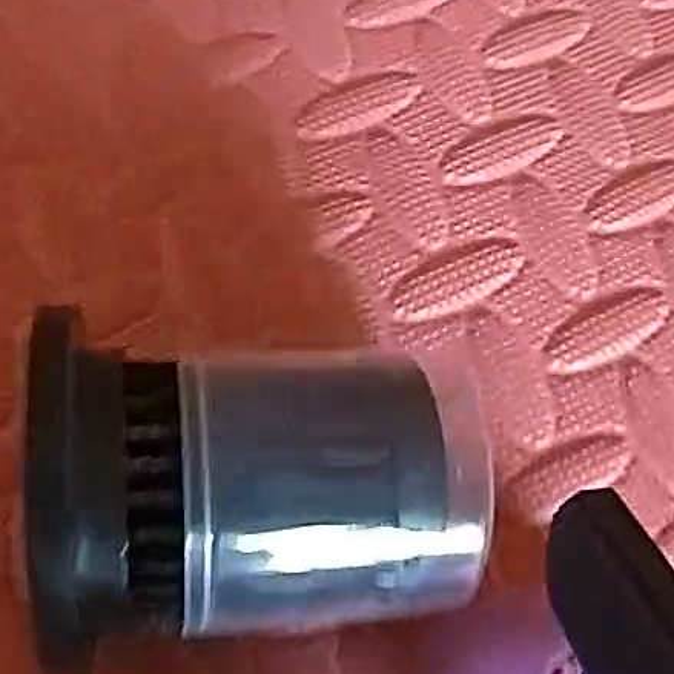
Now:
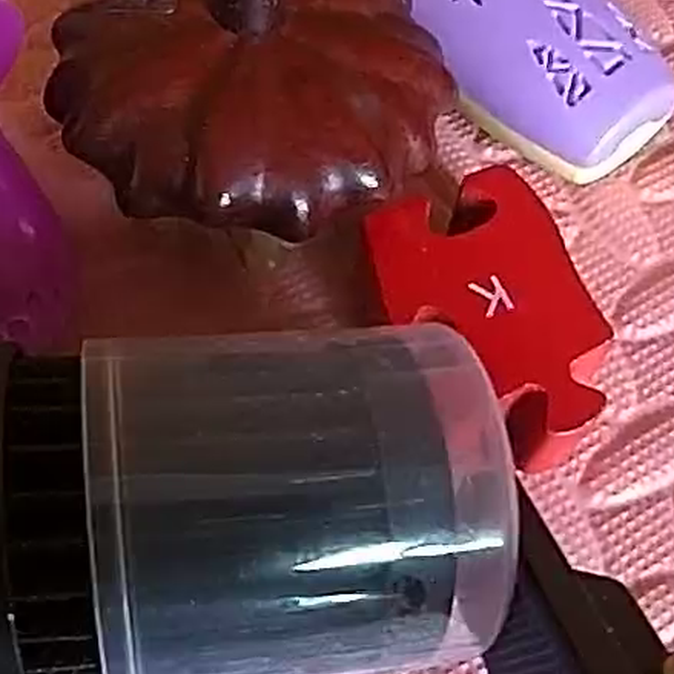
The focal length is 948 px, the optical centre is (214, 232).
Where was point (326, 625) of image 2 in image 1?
moved
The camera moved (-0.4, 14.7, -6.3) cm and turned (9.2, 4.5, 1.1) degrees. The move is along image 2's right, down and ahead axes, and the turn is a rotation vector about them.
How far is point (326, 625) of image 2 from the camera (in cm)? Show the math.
Match in image 1: it moved, so can't triangulate
Depth ≈ 8.9 cm
